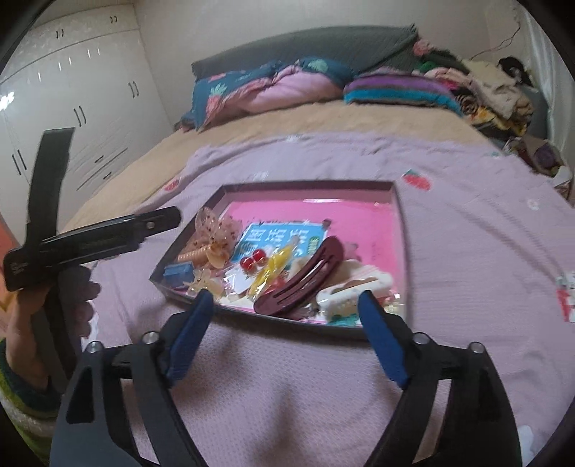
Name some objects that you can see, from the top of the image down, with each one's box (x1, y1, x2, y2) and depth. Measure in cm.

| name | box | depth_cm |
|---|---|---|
| pink shallow box | [150, 181, 411, 337] | 30.5 |
| yellow wrapped candy | [247, 236, 300, 301] | 22.7 |
| blue plastic block | [163, 262, 194, 288] | 25.6 |

